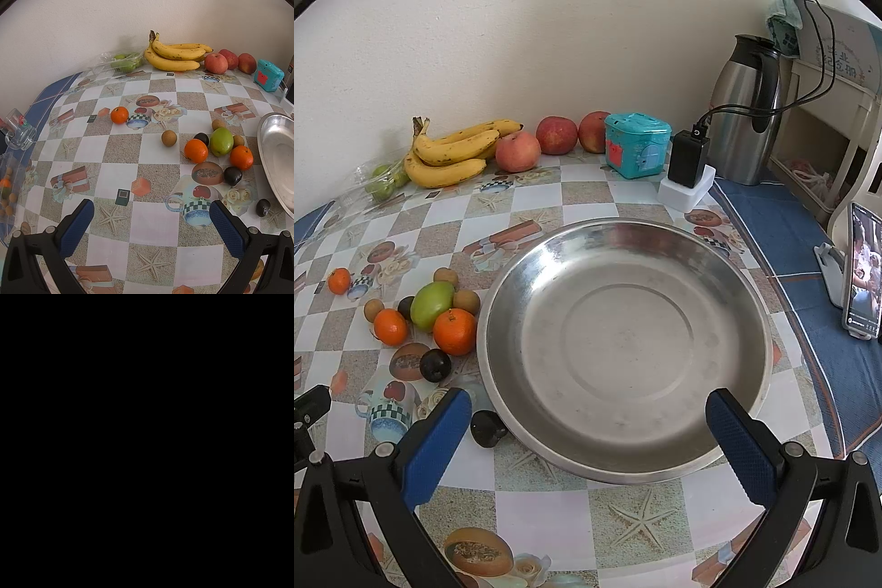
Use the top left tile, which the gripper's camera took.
the depth at the empty steel plate at <268, 126>? [mm]
205 millimetres

the depth at the lone orange at <119, 115>? [mm]
259 millimetres

the depth at the green mango at <221, 141>? [mm]
187 millimetres

